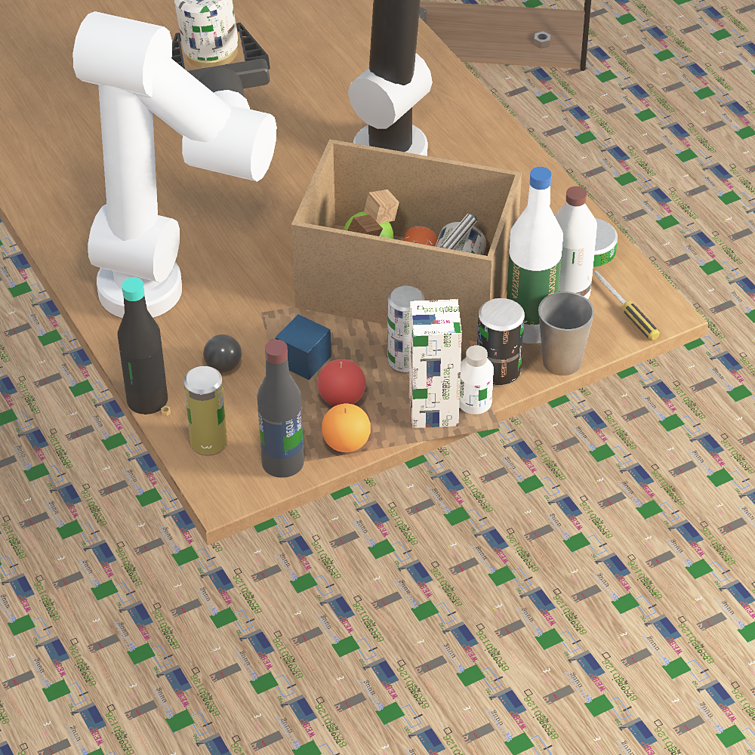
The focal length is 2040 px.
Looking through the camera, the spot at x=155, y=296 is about 3.07 meters away.
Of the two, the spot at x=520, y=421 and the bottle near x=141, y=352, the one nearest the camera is the bottle near x=141, y=352.
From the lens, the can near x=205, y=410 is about 2.82 meters away.
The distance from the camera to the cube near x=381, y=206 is 3.04 meters.
